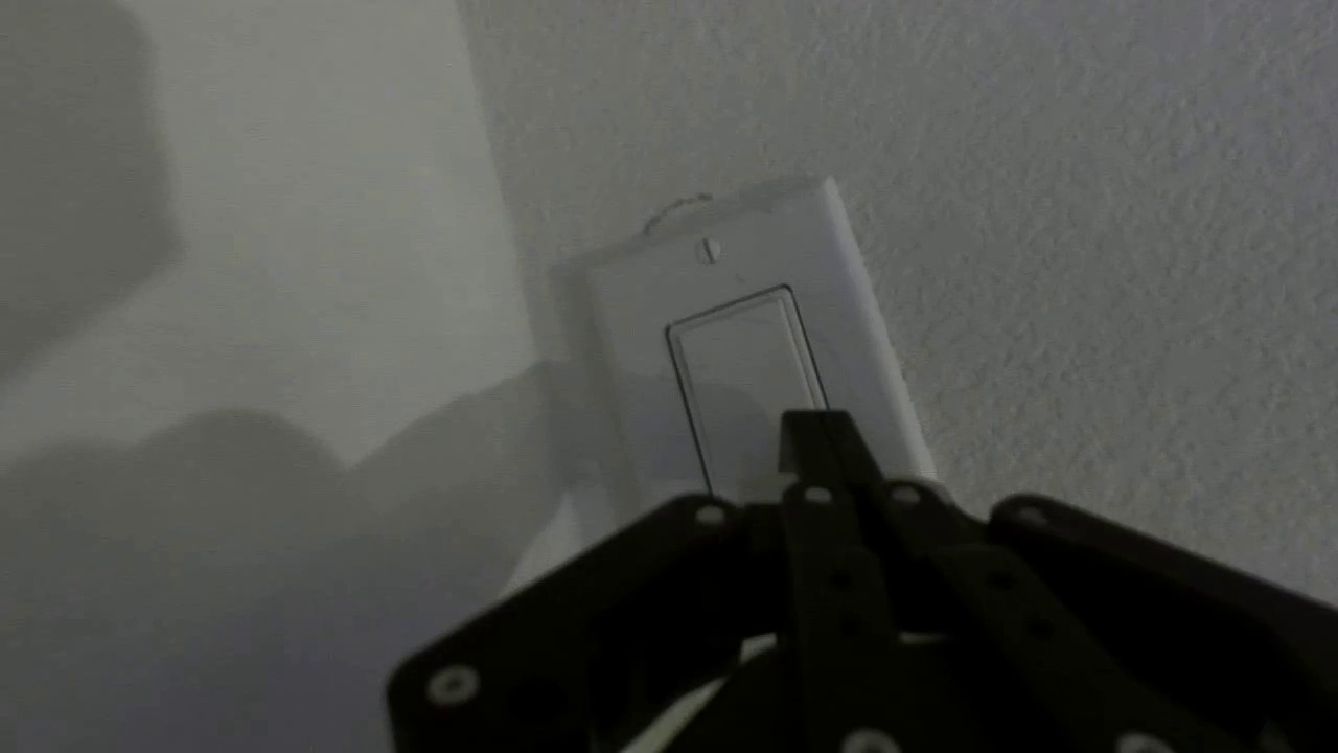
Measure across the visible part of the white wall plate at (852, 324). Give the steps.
True size ≈ 7.2 cm
Edge pixels: (613, 409), (881, 318)
Size in the image = sqrt((881 - 613)^2 + (409 - 318)^2) = 283 px
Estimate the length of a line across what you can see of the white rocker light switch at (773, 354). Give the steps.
True size ≈ 7.2 cm
Edge pixels: (613, 400), (885, 322)
Size in the image = sqrt((885 - 613)^2 + (400 - 322)^2) = 283 px
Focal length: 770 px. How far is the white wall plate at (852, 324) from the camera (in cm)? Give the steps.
Distance from the camera = focal length * true size / size in the image = 770 * 7.2 / 283 = 19.6 cm
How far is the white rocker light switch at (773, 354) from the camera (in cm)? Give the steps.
Distance from the camera = focal length * true size / size in the image = 770 * 7.2 / 283 = 19.6 cm
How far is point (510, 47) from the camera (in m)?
0.222
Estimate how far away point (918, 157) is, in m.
0.189
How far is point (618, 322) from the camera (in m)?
0.204
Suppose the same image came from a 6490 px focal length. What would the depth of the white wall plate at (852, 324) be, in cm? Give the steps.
Distance from the camera = focal length * true size / size in the image = 6490 * 7.2 / 283 = 165.1 cm
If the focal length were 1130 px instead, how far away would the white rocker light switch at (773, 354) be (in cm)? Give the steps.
Distance from the camera = focal length * true size / size in the image = 1130 * 7.2 / 283 = 28.7 cm
